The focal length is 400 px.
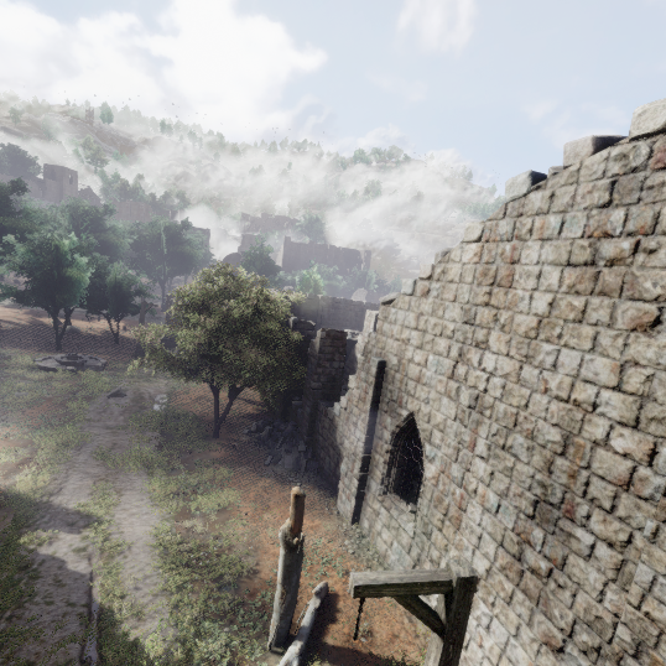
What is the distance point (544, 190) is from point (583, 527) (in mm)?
6149

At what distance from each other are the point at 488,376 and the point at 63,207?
51892 millimetres

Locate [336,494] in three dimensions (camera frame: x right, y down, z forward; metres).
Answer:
(0.12, 6.51, 15.51)

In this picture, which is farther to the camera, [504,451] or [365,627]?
[365,627]

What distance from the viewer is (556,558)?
6.78 m

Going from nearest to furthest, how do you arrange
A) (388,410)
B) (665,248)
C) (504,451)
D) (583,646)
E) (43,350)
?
(665,248)
(583,646)
(504,451)
(388,410)
(43,350)

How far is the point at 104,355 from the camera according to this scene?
107 feet

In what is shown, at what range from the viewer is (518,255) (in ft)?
27.0

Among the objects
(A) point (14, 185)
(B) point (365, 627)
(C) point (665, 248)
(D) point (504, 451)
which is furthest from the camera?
(A) point (14, 185)

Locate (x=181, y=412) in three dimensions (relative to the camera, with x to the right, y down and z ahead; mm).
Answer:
(-8408, 4498, 21803)

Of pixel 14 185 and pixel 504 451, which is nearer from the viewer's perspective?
pixel 504 451

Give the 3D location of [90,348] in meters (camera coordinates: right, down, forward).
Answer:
(-20.77, 1.45, 34.11)

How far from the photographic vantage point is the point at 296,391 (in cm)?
2262

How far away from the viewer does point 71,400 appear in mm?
21943

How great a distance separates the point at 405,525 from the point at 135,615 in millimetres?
7102

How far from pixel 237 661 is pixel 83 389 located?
20.6 m

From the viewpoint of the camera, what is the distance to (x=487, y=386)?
28.7 feet

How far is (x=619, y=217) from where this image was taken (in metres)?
6.38

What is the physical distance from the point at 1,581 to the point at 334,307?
26.9 meters

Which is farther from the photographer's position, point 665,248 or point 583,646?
point 583,646

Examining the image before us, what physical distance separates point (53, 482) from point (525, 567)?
15.0 metres

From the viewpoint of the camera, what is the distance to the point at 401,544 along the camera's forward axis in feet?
36.6

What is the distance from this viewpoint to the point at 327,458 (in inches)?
652
